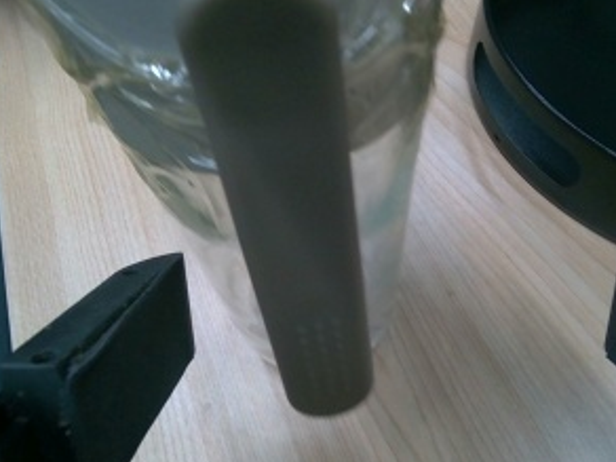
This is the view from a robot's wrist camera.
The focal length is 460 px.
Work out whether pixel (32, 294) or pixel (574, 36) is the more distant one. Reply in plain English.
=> Between pixel (574, 36) and pixel (32, 294), the one that lies farther from the camera is pixel (574, 36).
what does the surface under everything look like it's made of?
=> It looks like light-coloured wood, or a wood-effect finish.
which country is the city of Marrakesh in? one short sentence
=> Marrakesh is in Morocco.
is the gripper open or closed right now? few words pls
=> Open, fingers wide apart
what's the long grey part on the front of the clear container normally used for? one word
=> Holding
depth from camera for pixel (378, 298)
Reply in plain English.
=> In this image, the depth of pixel (378, 298) is roughly 17.9 cm.
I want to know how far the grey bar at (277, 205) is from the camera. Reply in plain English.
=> By my estimate, the grey bar at (277, 205) is 5.6 cm from the camera.
